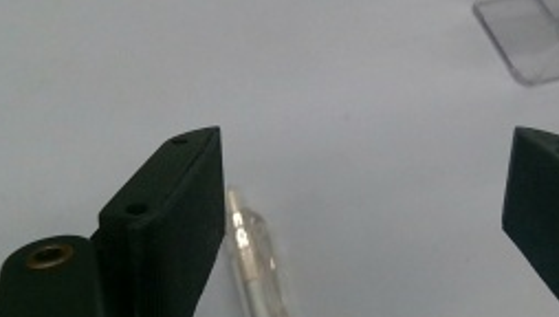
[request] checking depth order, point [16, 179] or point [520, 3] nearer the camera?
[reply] point [16, 179]
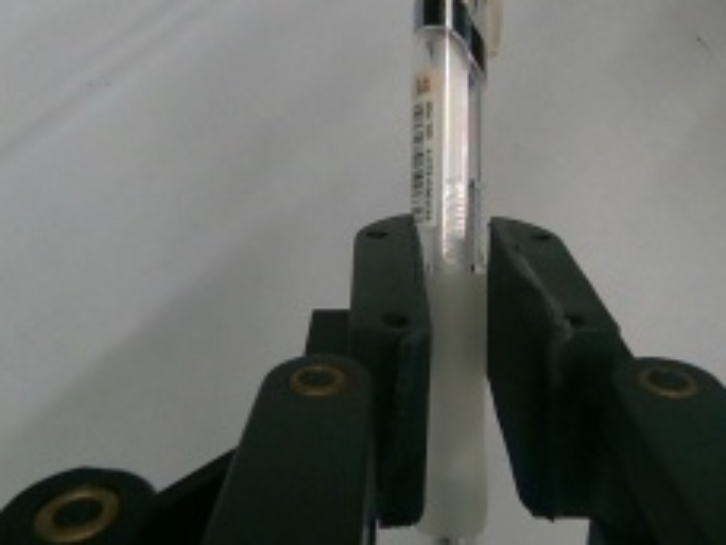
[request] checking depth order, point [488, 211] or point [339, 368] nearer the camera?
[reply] point [339, 368]
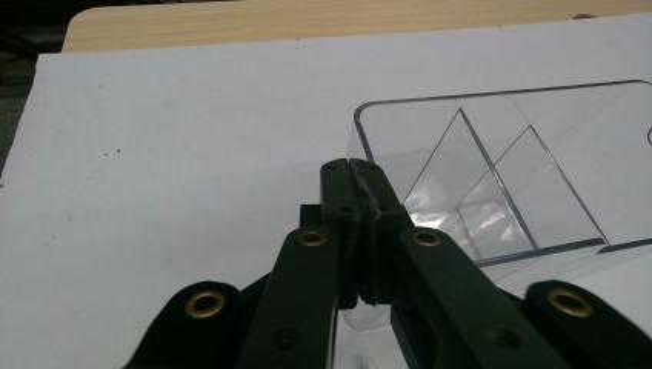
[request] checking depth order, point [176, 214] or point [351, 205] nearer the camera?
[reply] point [351, 205]
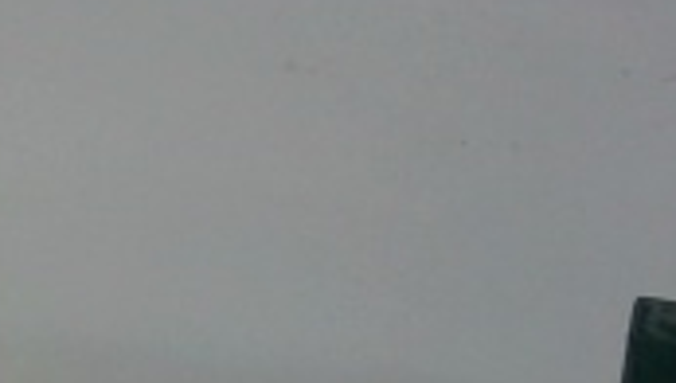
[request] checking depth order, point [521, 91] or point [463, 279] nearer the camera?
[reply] point [463, 279]
